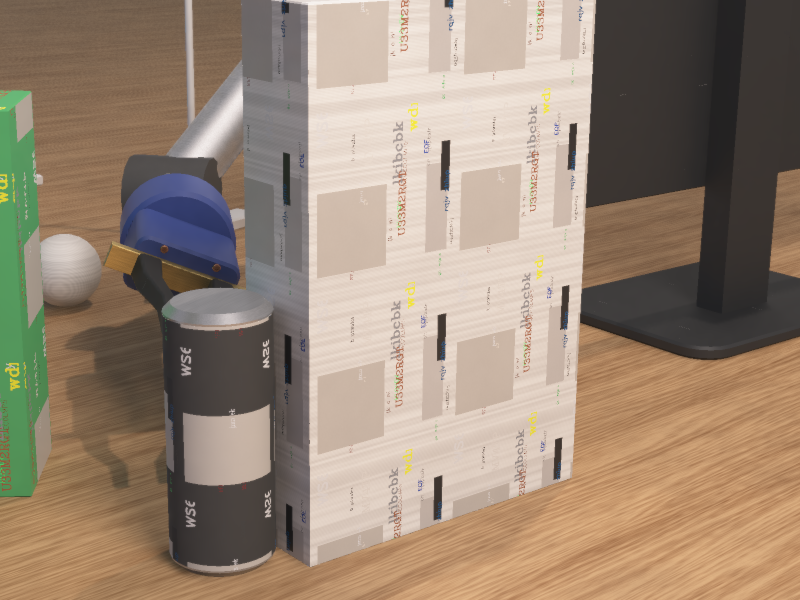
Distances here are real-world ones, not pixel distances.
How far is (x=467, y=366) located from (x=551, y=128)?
0.431 ft

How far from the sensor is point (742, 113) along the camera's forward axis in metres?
1.09

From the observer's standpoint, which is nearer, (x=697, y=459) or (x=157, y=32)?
(x=697, y=459)

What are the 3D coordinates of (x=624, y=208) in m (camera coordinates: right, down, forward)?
(0.232, -0.094, 1.520)

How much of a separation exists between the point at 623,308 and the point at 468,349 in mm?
397

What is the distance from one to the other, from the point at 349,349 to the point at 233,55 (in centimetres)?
207.3

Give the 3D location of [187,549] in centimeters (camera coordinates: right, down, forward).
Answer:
(-10.3, 12.1, 71.5)

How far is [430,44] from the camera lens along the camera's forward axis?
70.1cm

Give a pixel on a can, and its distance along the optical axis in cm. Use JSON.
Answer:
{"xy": [220, 430], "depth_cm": 69.3}

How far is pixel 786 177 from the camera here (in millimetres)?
1687

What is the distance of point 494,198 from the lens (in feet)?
2.46

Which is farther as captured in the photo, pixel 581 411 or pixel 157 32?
pixel 157 32

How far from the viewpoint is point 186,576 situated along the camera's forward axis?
719mm

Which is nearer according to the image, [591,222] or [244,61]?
[244,61]

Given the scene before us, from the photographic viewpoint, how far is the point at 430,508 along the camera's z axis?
30.42 inches

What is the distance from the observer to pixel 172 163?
1040 millimetres

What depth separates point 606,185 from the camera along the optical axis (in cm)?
104.9

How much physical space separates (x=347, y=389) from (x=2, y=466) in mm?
213
